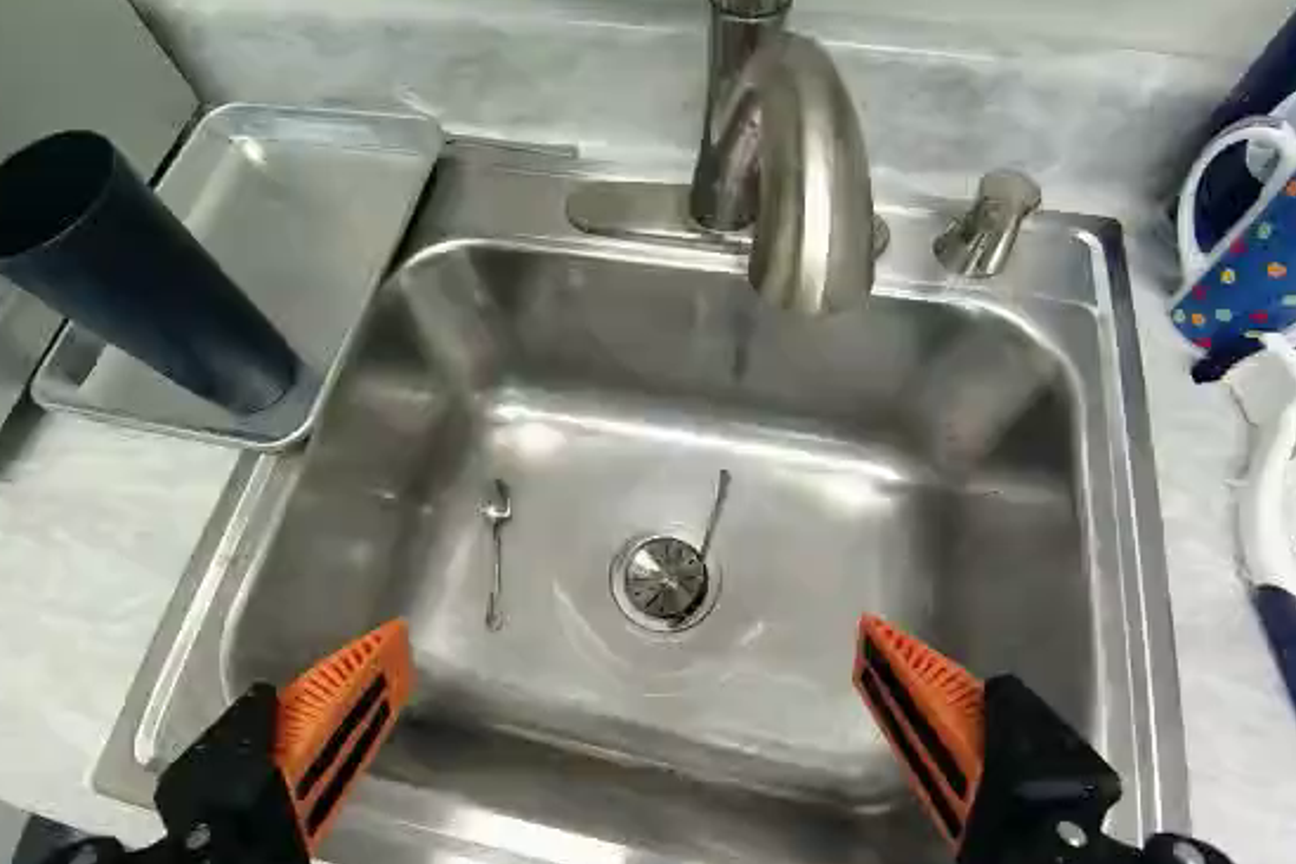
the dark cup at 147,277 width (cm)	7.6
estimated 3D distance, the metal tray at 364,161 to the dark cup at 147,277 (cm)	27.8
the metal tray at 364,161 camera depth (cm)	50.4
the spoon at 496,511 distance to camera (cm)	59.3
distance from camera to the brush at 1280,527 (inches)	13.0
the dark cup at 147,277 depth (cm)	29.8
